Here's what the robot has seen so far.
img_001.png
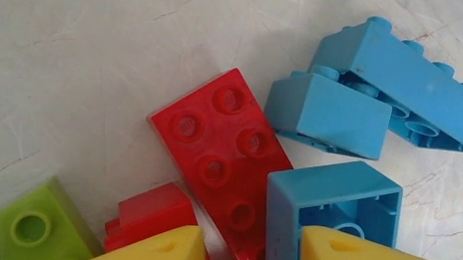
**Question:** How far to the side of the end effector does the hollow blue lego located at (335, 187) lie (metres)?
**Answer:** The horizontal offset in the image from the tool tip to the hollow blue lego located at (335, 187) is 0.021 meters to the right.

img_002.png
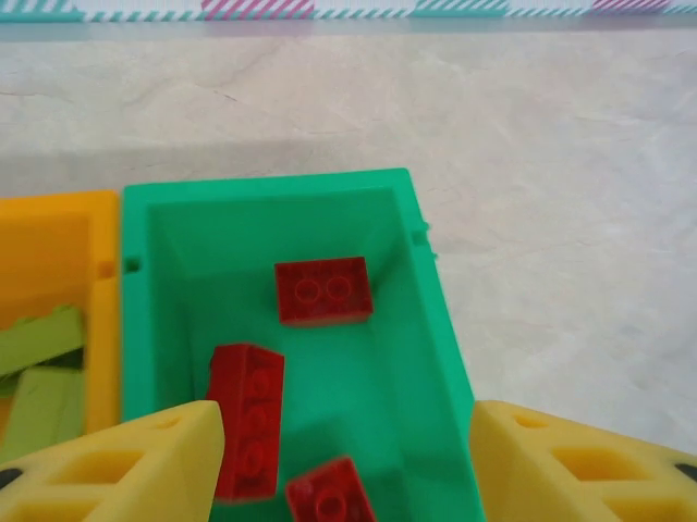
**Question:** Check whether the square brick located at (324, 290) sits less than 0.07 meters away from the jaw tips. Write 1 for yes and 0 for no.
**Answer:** 0

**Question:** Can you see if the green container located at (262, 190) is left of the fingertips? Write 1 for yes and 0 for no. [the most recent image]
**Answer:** 1

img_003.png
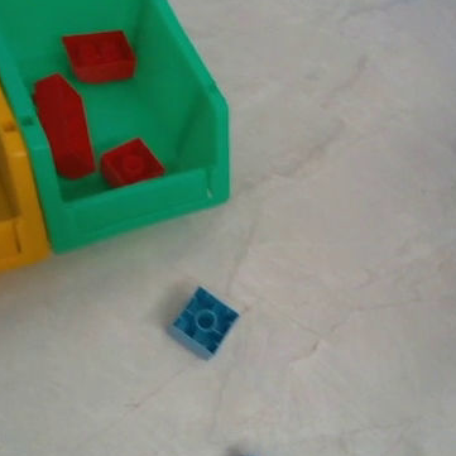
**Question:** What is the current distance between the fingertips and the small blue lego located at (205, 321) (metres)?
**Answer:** Straight-line range from the fingertips to the small blue lego located at (205, 321): 0.221 meters.

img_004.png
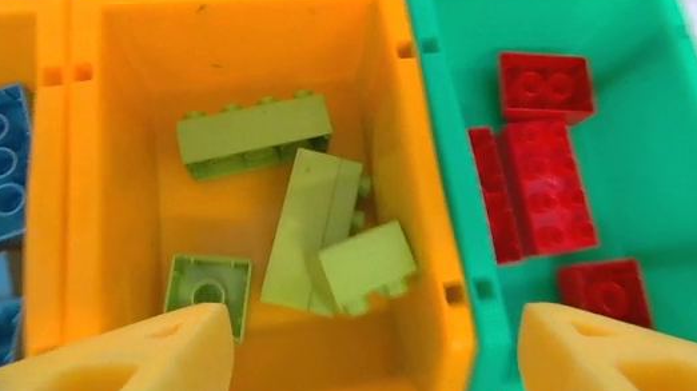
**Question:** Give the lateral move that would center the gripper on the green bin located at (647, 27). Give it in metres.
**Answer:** The left/right gap between the gripper fingers and the green bin located at (647, 27) measures 0.122 meters to the right.

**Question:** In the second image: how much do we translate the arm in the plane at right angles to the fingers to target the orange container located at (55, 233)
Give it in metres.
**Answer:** To line the gripper up with the orange container located at (55, 233), it should move 0.115 meters to the left and 0.009 meters up.

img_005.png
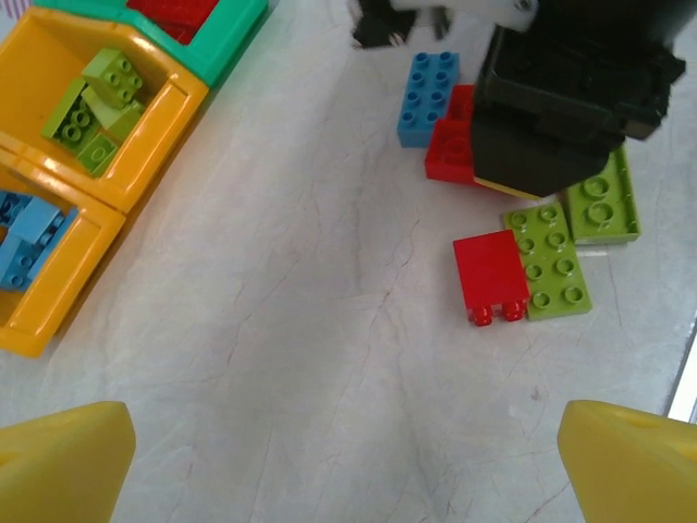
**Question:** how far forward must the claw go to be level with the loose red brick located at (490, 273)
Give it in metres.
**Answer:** The approach depth from the fingertips to the loose red brick located at (490, 273) is about 0.127 meters.

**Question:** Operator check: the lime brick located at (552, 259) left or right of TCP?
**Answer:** For alignment with the lime brick located at (552, 259), the direction of travel is right.

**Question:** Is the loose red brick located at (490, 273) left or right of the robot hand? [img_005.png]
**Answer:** Relative to the gripper, the loose red brick located at (490, 273) is on the right.

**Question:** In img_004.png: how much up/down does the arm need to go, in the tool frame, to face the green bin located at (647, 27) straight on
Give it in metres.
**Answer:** The gripper's vertical error to the green bin located at (647, 27), expressed in its own frame, is 0.013 meters up.

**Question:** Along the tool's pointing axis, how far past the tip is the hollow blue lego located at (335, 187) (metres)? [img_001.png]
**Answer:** Only counting the approach direction, the hollow blue lego located at (335, 187) is forward of the fingertip plane by 0.012 meters.

